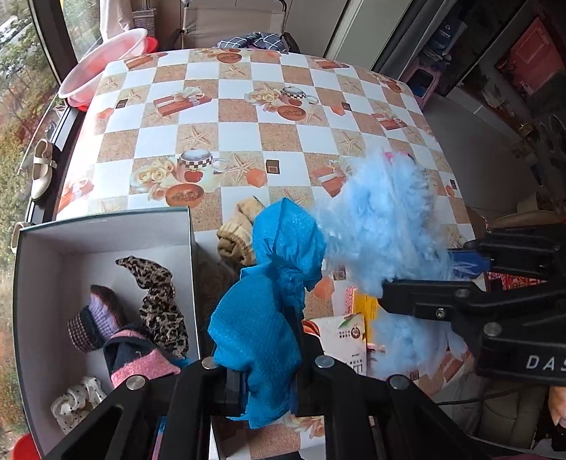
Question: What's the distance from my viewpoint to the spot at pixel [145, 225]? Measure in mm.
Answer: 214

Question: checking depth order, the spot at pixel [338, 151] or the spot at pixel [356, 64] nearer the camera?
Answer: spot at pixel [338, 151]

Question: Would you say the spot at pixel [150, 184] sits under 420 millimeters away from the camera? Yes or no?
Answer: Yes.

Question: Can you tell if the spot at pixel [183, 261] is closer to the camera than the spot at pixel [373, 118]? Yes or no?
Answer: Yes.

